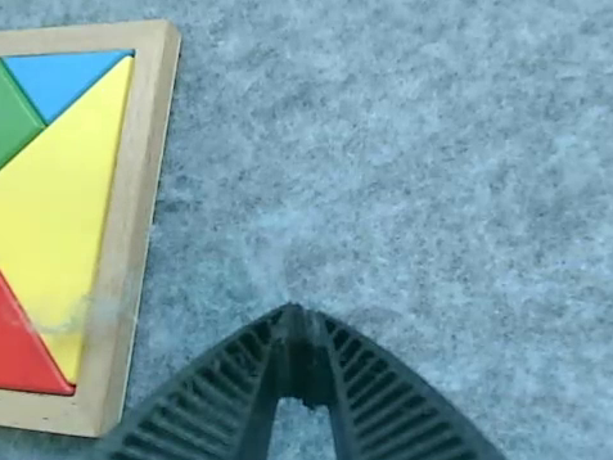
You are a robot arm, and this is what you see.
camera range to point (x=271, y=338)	0.121m
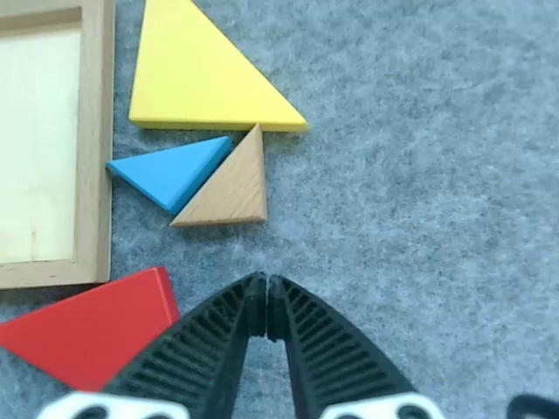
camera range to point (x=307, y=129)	0.153m
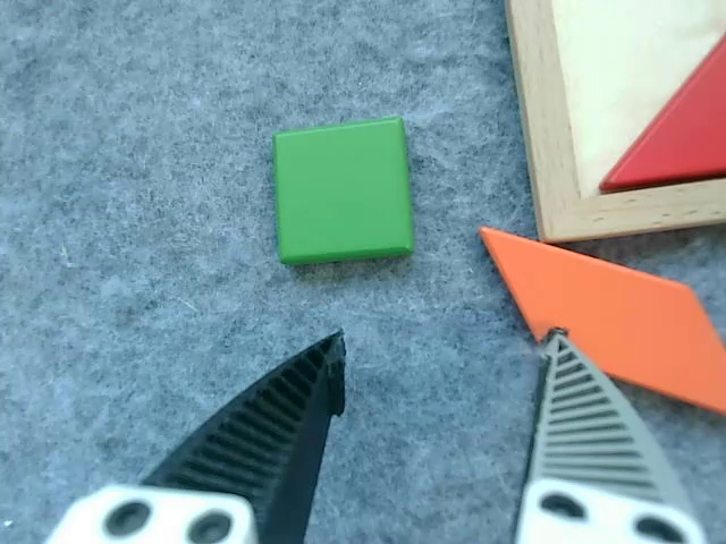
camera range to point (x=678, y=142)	0.119m
